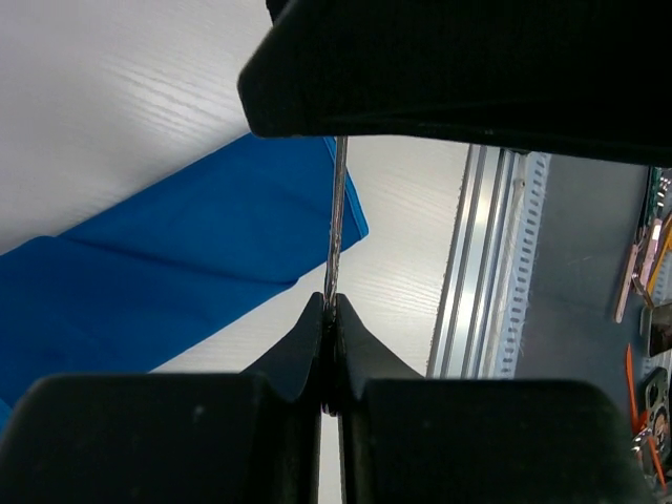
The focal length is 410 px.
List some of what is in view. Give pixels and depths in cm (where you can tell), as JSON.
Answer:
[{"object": "aluminium rail", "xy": [473, 263], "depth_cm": 40.6}, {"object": "case", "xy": [189, 263], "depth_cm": 24.2}, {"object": "utensil", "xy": [335, 210]}]

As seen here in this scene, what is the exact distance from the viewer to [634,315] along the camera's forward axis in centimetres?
60.7

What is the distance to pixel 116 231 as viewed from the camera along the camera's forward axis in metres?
0.221

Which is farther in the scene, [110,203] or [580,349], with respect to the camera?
[580,349]

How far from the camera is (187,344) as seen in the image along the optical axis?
24.5 cm

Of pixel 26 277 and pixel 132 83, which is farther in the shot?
pixel 132 83

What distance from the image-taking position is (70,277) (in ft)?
0.682

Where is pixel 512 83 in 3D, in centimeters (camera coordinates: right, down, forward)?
(2.9, -2.8, 6.6)

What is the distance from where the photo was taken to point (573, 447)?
31 mm

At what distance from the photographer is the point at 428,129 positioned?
76 mm

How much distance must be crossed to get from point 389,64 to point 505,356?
17.04 inches

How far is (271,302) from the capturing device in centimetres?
28.9

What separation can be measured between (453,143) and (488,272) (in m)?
0.136

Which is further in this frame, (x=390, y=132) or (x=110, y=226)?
(x=110, y=226)

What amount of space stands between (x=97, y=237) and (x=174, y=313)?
2.28 inches

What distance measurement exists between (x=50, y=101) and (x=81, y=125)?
0.017 meters

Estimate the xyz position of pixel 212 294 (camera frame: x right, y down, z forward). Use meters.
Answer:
(-0.075, 0.024, 0.248)

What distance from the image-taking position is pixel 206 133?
25.7cm
